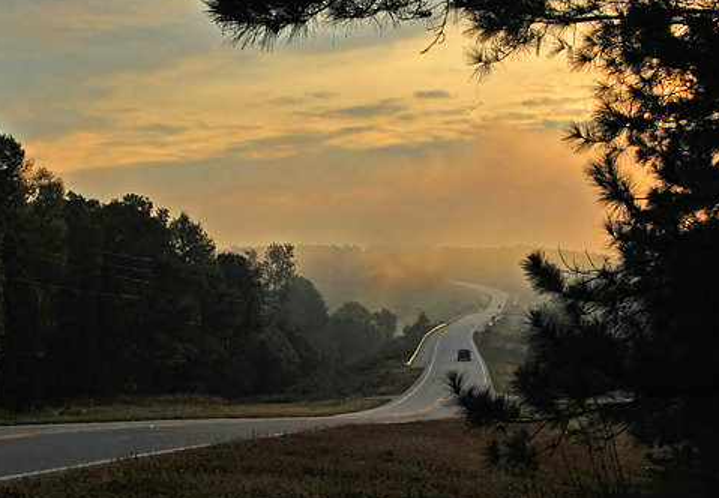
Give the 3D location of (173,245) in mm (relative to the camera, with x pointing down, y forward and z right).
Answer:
(-270, 58675, -13510)

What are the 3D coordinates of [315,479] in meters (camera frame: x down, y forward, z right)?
(2.71, 9.62, -0.51)

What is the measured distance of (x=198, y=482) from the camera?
887 cm

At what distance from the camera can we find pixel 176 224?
5989 cm

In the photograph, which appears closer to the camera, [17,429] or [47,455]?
[47,455]

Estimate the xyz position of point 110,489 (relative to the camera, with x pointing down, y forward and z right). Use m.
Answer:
(2.50, 8.42, -2.58)

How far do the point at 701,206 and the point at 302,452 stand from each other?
7.93 metres

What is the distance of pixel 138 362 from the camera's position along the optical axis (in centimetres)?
5076

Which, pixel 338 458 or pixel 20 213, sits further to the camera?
pixel 20 213

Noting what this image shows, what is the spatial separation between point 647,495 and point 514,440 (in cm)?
247

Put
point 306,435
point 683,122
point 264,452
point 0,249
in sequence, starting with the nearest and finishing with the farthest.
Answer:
point 683,122
point 264,452
point 306,435
point 0,249

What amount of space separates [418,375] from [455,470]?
46979 millimetres

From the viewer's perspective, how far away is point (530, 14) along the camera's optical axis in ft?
25.3

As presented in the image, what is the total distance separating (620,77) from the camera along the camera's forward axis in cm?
821

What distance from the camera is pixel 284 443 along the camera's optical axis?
1388cm

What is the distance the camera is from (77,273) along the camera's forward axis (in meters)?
47.5

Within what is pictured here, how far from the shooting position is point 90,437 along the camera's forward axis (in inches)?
693

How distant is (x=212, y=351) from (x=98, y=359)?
9.39 meters

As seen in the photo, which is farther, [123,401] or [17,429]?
[123,401]

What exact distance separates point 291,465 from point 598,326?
6.24 m

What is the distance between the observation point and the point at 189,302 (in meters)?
53.2

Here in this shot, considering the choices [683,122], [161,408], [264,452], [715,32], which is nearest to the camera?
[715,32]

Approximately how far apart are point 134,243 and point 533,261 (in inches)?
1942
